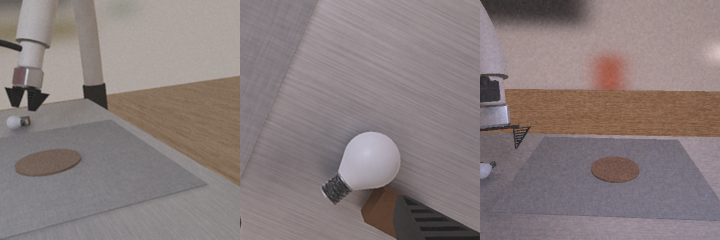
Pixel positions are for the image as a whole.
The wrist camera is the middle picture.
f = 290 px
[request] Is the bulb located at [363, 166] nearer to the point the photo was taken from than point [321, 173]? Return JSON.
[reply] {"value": true}
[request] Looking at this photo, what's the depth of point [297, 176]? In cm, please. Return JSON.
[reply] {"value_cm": 17.0}
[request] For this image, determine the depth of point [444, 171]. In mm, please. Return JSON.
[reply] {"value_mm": 184}
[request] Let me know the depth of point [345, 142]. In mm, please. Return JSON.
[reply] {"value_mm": 171}
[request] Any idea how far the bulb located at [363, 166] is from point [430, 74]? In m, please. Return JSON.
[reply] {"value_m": 0.068}
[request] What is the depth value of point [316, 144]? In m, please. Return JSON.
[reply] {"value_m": 0.168}
